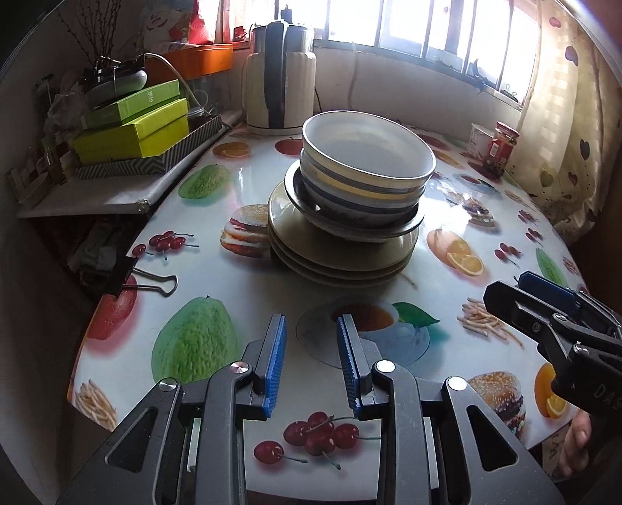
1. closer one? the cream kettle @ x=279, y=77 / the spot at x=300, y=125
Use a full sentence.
Measured from the camera, the closer of the cream kettle @ x=279, y=77 and the spot at x=300, y=125 is the cream kettle @ x=279, y=77.
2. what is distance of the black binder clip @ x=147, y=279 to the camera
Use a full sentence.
From the viewpoint of this photo, the black binder clip @ x=147, y=279 is 19.6 cm away.
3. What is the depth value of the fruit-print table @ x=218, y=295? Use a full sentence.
Along the camera's viewing axis, the fruit-print table @ x=218, y=295 is 19.3 cm out.
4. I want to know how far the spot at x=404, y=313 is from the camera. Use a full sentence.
The distance between the lens and the spot at x=404, y=313 is 19.0 cm.
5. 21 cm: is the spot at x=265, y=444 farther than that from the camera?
Nope.
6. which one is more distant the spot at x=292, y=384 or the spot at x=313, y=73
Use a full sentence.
Of the spot at x=292, y=384 and the spot at x=313, y=73, the more distant from the viewpoint is the spot at x=313, y=73.
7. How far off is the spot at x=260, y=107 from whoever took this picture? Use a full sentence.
The z-distance from the camera to the spot at x=260, y=107 is 39.6 cm.
